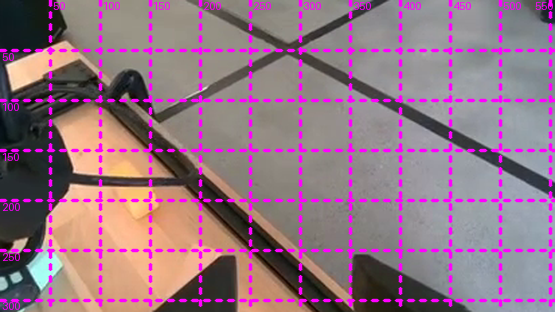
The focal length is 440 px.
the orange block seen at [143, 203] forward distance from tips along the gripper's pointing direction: 36 cm
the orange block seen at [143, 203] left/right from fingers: 14 cm left
